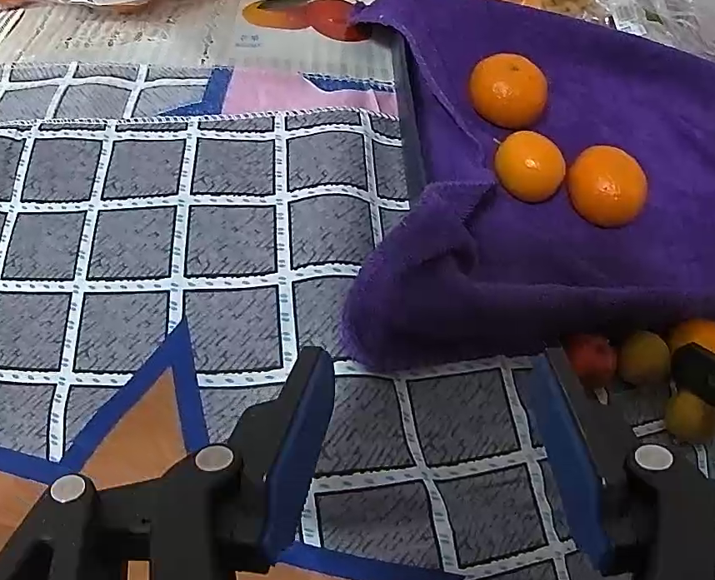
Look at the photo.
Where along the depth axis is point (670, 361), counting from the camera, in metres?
0.183 metres
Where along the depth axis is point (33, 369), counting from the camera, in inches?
6.3 inches
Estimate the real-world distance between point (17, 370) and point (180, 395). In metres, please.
0.067 metres
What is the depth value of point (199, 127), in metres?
0.224 metres
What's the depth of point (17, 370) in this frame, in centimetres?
15.8 centimetres
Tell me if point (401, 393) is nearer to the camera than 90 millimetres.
nope
